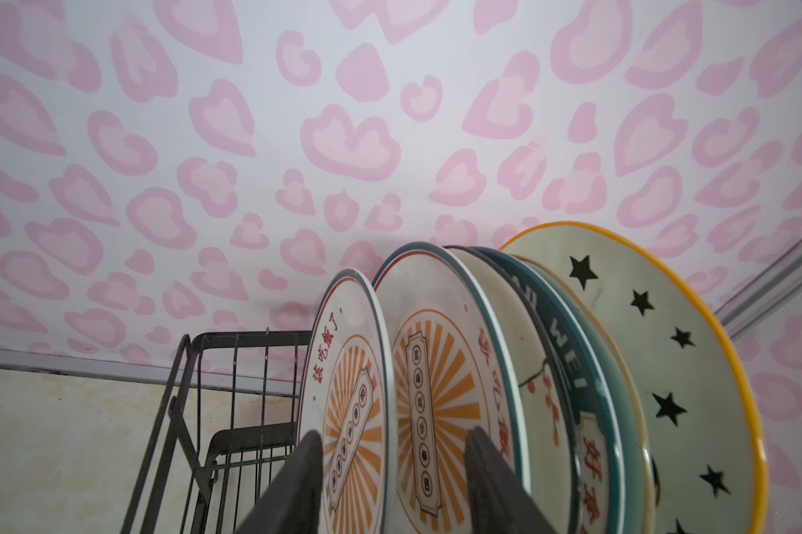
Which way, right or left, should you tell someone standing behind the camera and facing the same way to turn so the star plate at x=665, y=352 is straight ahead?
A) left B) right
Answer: B
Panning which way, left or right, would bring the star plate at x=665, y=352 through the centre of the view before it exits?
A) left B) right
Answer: B
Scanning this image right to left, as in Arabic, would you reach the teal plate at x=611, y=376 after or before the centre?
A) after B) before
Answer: B
